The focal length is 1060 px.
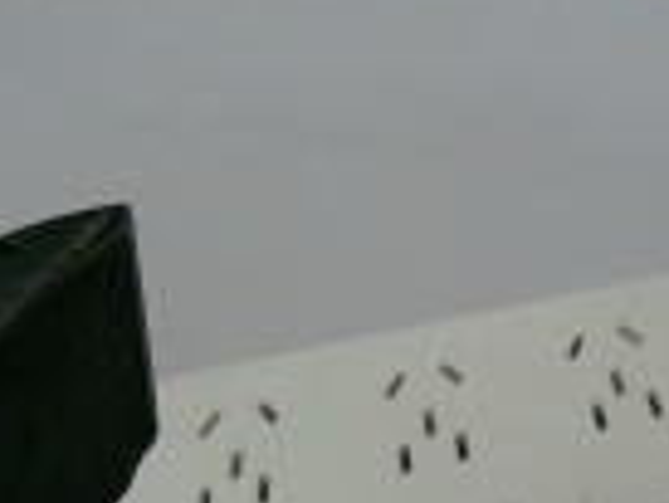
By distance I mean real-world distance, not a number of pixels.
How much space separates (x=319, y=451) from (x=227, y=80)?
241 millimetres

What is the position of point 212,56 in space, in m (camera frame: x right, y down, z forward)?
(-0.051, -0.085, 0.472)

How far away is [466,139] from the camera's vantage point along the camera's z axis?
37.7 cm

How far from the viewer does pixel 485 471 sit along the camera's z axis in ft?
0.748

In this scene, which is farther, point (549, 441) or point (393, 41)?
point (393, 41)

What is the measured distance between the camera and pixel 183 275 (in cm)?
35.0

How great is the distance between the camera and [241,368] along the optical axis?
272mm

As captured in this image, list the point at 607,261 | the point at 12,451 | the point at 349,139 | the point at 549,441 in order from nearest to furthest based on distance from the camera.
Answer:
the point at 12,451 → the point at 549,441 → the point at 607,261 → the point at 349,139

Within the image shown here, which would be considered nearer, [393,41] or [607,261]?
[607,261]

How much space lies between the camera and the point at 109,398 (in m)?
0.093

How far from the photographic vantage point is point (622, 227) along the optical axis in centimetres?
31.8

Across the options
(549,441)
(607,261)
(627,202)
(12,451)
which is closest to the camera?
(12,451)

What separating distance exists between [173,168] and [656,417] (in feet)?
0.749

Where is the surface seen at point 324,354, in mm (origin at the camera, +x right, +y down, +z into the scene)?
(-1, 25, 269)

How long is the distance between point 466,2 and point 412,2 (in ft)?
0.084

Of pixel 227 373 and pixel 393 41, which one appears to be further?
pixel 393 41

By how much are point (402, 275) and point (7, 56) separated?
0.887ft

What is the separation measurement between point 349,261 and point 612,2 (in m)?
0.184

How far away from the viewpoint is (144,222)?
0.381 meters

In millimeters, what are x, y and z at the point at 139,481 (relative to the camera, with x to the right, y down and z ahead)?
(-41, 50, 251)

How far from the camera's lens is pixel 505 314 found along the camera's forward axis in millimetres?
265

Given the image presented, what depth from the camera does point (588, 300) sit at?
262 millimetres

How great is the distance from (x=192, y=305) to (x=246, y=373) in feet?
0.231
